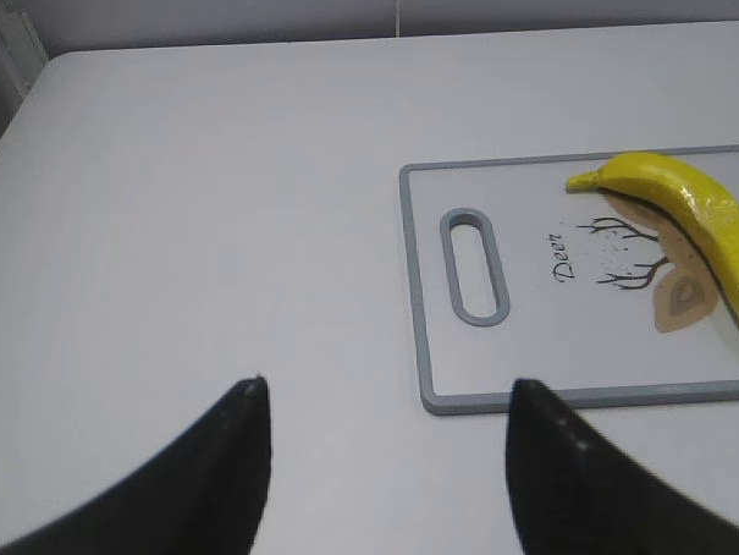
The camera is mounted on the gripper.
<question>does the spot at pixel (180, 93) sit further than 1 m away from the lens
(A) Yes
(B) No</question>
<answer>(B) No</answer>
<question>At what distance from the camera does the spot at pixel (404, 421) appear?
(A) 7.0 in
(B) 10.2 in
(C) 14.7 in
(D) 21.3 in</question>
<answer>(C) 14.7 in</answer>
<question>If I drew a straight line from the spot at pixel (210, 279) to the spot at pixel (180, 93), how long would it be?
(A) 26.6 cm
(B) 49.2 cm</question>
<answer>(A) 26.6 cm</answer>
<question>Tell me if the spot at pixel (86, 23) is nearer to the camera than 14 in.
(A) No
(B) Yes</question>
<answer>(A) No</answer>
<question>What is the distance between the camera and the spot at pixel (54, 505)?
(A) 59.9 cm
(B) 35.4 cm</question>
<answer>(B) 35.4 cm</answer>
